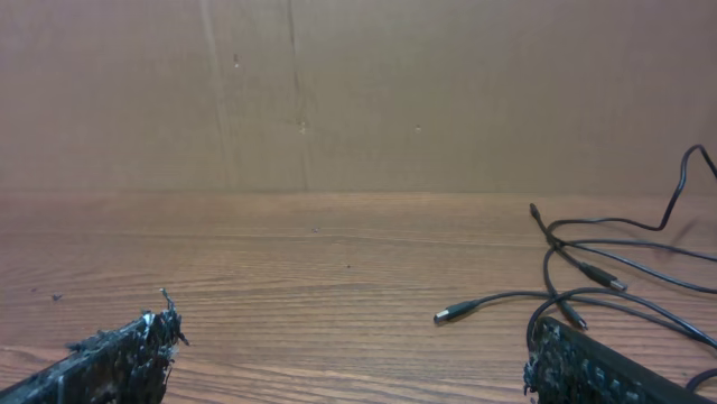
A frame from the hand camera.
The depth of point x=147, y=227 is 56.9 cm.
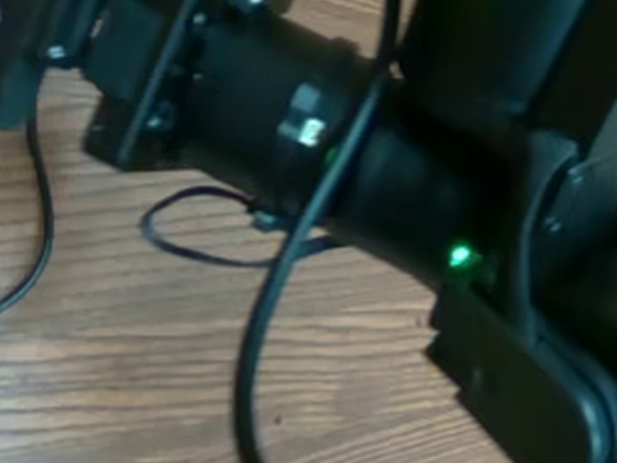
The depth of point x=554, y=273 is 20.7 cm.
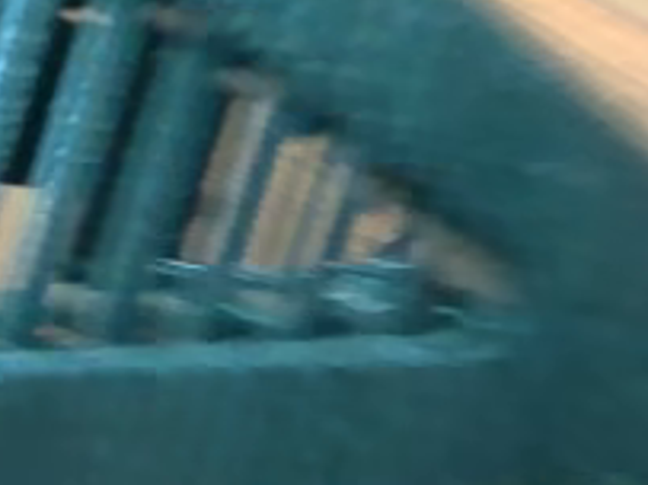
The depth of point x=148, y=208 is 6.1 cm.
